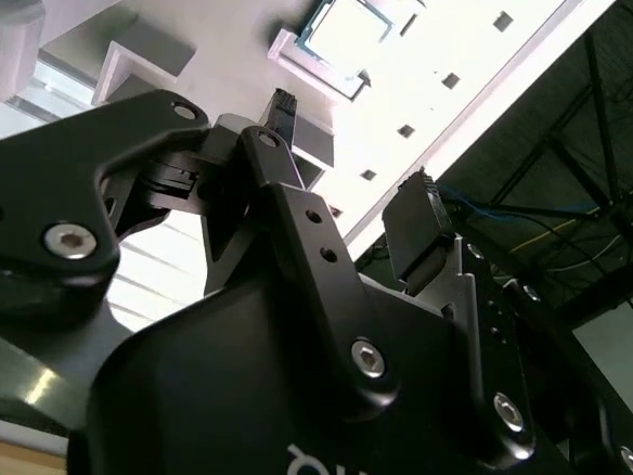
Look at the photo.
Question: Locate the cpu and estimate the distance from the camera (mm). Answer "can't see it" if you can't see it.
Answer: [344, 28], 217 millimeters

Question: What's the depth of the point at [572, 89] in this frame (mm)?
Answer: 1077

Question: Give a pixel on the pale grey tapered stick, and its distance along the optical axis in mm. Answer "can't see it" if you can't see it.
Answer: can't see it

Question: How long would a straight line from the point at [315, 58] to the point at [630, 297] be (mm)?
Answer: 1201

